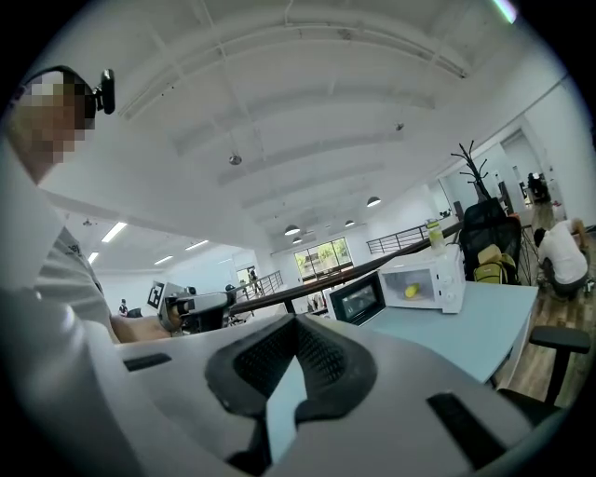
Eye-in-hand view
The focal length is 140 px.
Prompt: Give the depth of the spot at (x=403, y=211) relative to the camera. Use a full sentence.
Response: Seen from the camera, the spot at (x=403, y=211) lies at a depth of 4.60 m.

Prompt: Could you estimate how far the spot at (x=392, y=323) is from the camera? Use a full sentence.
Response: Measured from the camera, the spot at (x=392, y=323) is 0.55 m away.

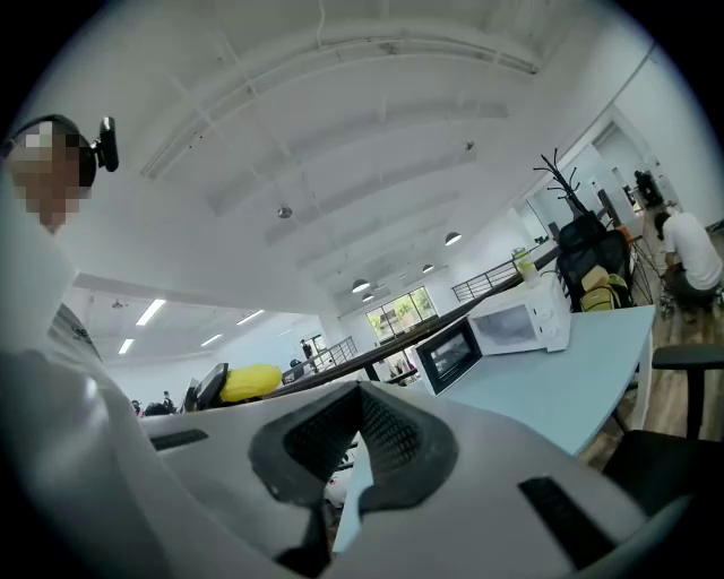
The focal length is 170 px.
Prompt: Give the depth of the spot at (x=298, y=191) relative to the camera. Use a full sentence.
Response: Seen from the camera, the spot at (x=298, y=191) lies at a depth of 2.52 m.

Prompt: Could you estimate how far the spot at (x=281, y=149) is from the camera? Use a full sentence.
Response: Measured from the camera, the spot at (x=281, y=149) is 1.69 m away.

